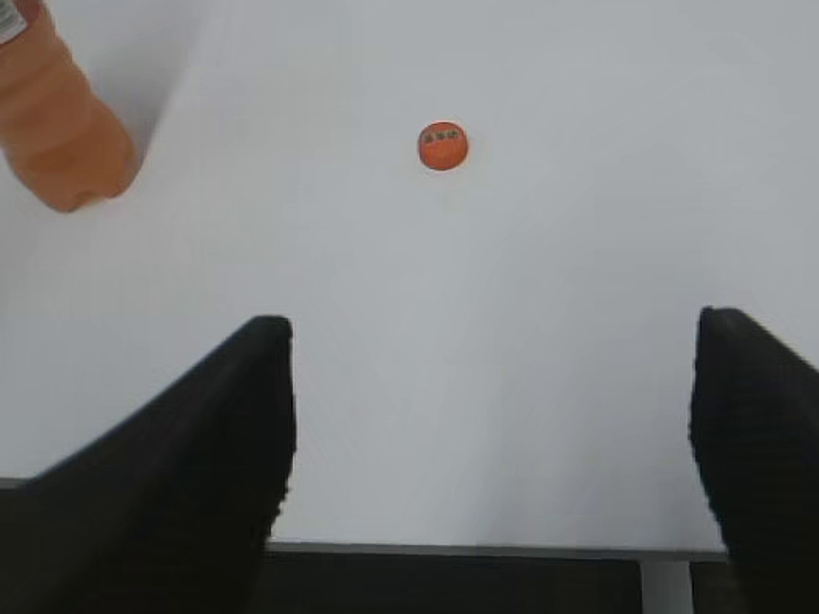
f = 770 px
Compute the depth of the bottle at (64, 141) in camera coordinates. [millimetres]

418

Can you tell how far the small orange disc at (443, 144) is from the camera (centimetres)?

45.1

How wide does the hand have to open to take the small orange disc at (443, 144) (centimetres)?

2.9

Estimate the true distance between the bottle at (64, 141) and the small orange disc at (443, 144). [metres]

0.204

